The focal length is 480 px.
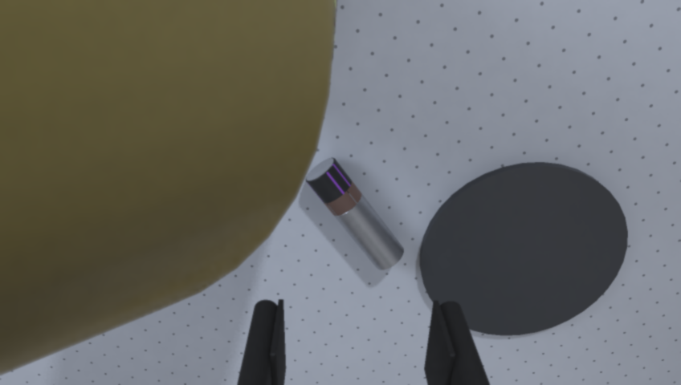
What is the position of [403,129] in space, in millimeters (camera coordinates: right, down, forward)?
(24, -24, 183)

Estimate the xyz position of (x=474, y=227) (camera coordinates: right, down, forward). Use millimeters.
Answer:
(55, 14, 198)

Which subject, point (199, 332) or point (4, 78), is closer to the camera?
point (4, 78)

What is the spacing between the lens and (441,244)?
0.201m

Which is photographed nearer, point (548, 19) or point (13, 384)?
point (548, 19)

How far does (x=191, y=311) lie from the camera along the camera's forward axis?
0.223m

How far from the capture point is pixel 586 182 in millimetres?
188

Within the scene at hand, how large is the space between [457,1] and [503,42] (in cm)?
2.2

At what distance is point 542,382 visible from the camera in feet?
0.802

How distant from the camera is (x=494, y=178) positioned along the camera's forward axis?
188 mm

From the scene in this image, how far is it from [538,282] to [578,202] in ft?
0.135

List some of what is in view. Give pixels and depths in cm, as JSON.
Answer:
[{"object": "bottle", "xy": [145, 152], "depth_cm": 2.8}, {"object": "battery", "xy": [355, 213], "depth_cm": 18.3}, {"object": "coaster", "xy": [524, 247], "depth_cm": 20.2}]

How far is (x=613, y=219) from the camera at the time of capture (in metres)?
0.196

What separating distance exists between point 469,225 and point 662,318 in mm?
112

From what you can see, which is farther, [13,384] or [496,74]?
[13,384]

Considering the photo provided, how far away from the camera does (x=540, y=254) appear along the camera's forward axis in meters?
0.204

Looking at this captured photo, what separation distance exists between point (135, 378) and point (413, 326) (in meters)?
0.144

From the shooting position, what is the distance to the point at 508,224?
0.197 metres
